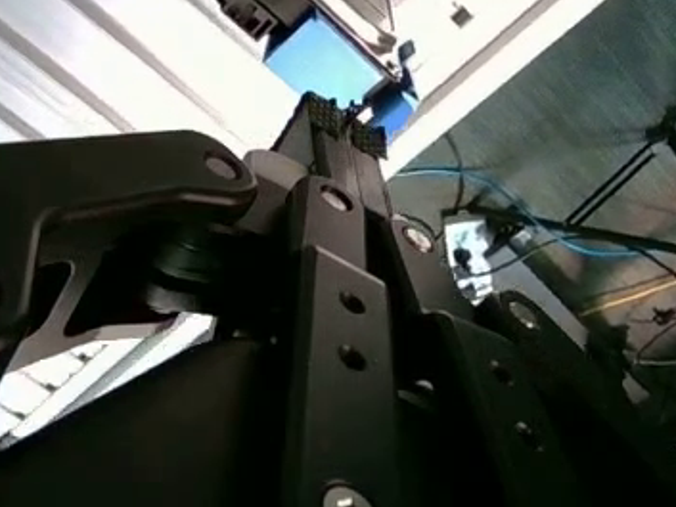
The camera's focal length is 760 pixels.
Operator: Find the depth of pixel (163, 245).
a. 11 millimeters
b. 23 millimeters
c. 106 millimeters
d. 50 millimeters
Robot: c.
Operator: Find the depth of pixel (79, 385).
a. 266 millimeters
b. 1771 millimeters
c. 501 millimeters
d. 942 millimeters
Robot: c.
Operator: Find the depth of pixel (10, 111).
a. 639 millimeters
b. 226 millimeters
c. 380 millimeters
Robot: c.
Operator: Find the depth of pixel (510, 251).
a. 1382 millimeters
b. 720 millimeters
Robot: a.
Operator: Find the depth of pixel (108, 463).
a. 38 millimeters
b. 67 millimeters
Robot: b.
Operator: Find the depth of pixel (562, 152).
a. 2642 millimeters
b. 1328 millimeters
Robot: b.
